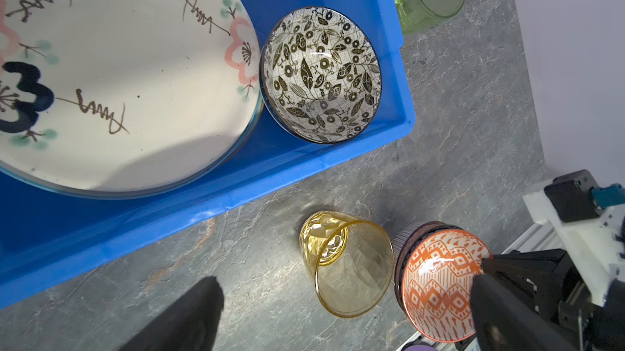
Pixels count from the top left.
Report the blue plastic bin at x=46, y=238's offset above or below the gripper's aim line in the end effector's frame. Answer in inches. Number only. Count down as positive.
+2.7
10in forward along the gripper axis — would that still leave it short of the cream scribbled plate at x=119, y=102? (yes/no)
No
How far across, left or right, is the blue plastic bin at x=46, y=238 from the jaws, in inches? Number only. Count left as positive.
+9.5
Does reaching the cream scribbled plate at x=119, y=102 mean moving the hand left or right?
left
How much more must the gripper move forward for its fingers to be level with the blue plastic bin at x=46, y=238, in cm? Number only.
9.8
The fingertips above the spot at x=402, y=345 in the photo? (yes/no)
Yes
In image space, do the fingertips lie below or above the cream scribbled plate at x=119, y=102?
Below
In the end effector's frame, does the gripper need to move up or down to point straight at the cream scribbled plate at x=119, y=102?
up
